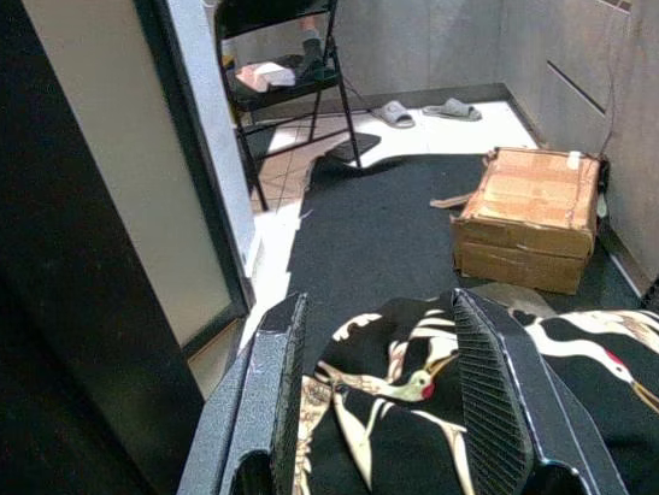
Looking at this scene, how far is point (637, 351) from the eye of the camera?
0.985 feet

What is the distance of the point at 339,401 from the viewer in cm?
32.0

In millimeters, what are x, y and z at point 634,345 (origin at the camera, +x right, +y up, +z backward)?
(185, -59, -302)

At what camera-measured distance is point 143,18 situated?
0.856 meters

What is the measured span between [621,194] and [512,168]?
256 millimetres

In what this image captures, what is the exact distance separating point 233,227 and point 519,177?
725 mm

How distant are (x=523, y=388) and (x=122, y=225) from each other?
0.280 metres

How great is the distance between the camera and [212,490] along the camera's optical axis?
65 millimetres

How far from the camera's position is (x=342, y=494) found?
0.957 feet

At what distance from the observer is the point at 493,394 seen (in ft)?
0.276

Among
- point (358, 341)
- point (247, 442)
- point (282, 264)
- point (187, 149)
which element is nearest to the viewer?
point (247, 442)

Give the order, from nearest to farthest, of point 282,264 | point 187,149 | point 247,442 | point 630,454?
point 247,442, point 630,454, point 187,149, point 282,264

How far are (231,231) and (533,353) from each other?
3.594ft

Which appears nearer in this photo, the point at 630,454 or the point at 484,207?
the point at 630,454

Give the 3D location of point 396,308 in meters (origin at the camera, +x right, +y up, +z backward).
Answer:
(0.055, -0.050, -0.405)

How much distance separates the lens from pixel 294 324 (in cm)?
9.3

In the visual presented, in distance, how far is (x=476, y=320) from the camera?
0.097 metres

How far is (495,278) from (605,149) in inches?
17.04

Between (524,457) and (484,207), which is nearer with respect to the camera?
(524,457)

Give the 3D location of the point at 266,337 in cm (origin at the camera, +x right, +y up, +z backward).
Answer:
(-1.1, -1.6, -8.6)

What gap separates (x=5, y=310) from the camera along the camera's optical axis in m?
0.209

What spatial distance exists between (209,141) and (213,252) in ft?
0.834

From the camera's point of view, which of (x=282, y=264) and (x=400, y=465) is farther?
(x=282, y=264)
